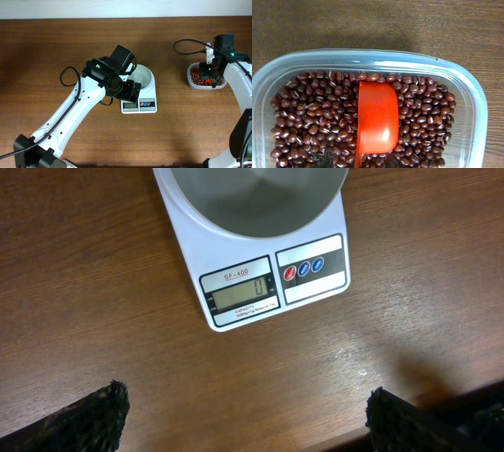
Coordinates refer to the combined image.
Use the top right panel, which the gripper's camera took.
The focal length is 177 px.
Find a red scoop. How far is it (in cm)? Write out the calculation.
Position in the image: (377, 119)
Edges: (357, 138), (397, 141)
Span in pixels = sqrt((397 - 357)^2 + (141 - 138)^2) = 40 px
Actual span ≈ 2.9 cm
Depth = focal length * actual span / span in pixels = 177 * 2.9 / 40 = 12.8 cm
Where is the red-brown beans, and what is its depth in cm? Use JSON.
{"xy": [314, 125], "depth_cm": 13.1}
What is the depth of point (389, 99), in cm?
12.6
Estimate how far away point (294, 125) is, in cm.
12.9
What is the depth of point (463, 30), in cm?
18.7
